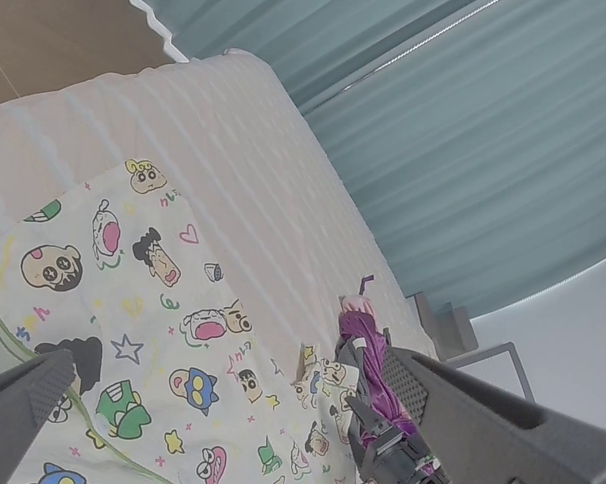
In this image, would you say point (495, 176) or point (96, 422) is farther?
point (495, 176)

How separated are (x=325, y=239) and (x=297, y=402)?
0.478 m

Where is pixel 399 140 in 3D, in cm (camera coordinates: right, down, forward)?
(49.2, -48.6, 156.1)

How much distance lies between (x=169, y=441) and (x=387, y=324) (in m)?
0.925

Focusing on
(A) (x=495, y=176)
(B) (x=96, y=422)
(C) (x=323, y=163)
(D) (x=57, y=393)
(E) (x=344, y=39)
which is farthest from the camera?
(A) (x=495, y=176)

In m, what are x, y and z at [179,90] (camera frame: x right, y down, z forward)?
(-0.201, -0.255, 0.476)

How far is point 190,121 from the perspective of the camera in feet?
1.526

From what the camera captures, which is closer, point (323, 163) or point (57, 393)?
point (57, 393)

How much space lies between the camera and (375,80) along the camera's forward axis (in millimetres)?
1400

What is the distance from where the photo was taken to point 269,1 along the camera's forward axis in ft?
4.130

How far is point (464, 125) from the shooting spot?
1.487 metres

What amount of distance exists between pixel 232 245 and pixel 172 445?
26.6 centimetres

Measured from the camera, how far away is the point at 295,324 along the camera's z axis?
515 millimetres

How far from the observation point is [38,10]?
66.1 centimetres

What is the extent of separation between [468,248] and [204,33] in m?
1.881

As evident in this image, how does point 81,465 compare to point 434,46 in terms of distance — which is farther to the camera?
point 434,46

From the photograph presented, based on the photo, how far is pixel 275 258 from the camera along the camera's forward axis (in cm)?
53.9

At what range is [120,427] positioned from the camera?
19.5 centimetres

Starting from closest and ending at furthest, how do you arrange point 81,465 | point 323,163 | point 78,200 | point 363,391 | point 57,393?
point 57,393 < point 81,465 < point 78,200 < point 363,391 < point 323,163

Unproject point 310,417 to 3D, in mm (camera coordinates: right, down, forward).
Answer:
(18, 240, 428)

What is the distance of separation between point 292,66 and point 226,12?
43.0 cm

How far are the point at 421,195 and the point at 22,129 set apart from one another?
175.6 cm

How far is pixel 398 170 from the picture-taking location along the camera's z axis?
165.2 centimetres
